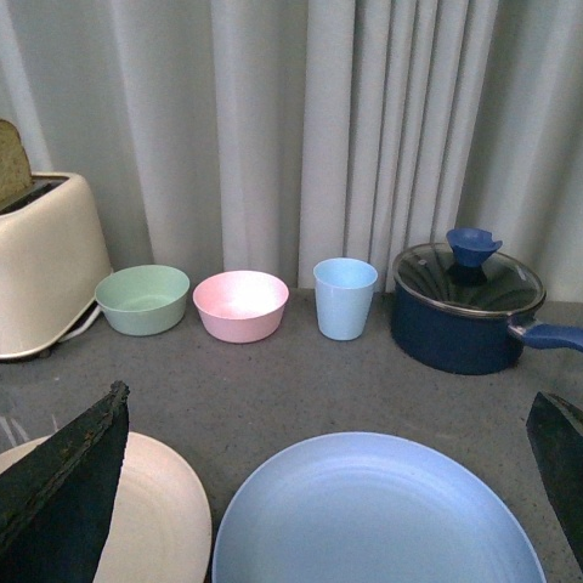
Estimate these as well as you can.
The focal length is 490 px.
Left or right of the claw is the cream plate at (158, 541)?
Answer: Left
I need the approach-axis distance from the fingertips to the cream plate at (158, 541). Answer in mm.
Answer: 142 millimetres
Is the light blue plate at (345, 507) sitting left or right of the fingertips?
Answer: Right
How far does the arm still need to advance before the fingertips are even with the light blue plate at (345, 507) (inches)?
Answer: 6.8 inches
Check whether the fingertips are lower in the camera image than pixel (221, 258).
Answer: Yes
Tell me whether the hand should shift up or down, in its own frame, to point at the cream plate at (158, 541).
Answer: Down
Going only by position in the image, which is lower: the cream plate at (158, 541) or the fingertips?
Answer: The cream plate at (158, 541)
